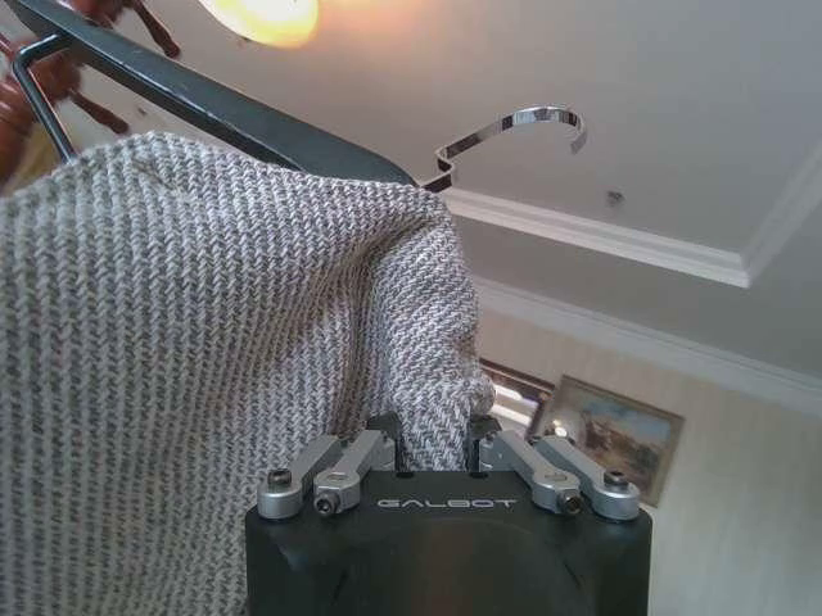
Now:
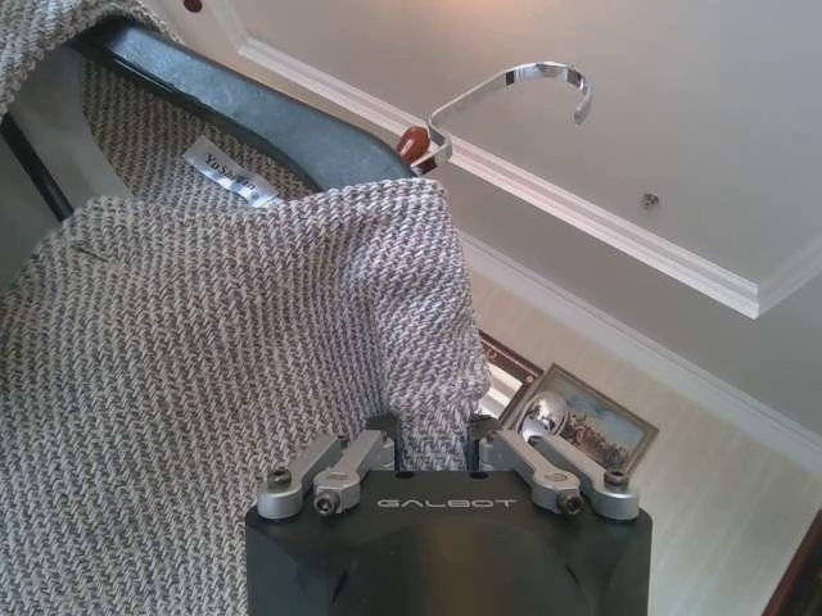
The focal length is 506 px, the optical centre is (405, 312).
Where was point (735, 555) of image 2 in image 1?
[796, 529]
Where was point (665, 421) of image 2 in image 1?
[689, 407]
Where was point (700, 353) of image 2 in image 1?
[704, 332]
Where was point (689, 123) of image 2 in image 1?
[629, 120]
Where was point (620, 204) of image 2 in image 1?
[587, 208]
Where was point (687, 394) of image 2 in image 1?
[703, 375]
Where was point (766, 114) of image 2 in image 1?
[698, 96]
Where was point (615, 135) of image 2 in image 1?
[564, 145]
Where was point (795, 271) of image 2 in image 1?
[771, 234]
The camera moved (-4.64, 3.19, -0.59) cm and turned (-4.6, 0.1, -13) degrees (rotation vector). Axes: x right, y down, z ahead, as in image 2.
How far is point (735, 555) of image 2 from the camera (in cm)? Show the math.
In image 1: (796, 529)
Lens distortion: small
With the camera's turn undone = (796, 529) rotated by (4.6, -0.1, 13) degrees = (728, 561)
Disparity in x = 728 - 735 = -7 px, too small to triangulate
Depth ≈ 303.9 cm
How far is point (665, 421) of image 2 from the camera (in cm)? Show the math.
In image 1: (689, 407)
Lens distortion: small
With the camera's turn undone = (689, 407) rotated by (4.6, -0.1, 13) degrees = (660, 426)
Disparity in x = 660 - 665 = -5 px, too small to triangulate
Depth ≈ 337.1 cm
